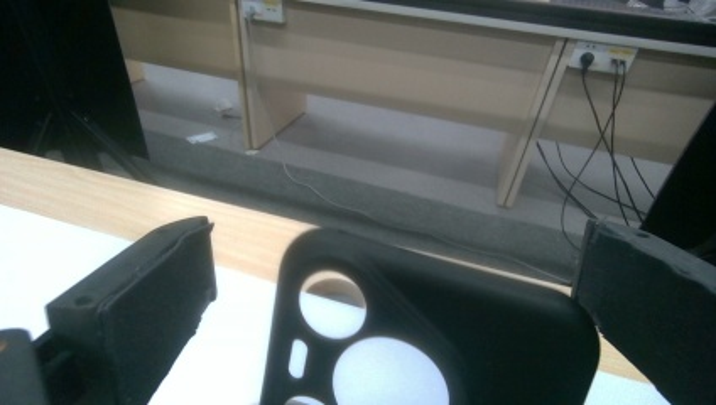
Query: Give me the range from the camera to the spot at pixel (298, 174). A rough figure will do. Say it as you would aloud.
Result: Five feet
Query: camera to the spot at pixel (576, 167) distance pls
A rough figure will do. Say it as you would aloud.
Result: Five feet
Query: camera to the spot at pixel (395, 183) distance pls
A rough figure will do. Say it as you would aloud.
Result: Five feet
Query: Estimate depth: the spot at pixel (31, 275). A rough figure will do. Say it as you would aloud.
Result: One foot
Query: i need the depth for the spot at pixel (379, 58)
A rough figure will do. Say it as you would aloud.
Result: Five feet
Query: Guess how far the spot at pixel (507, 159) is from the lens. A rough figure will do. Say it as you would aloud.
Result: Five feet
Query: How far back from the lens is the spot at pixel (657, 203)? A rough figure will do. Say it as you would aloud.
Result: Three feet
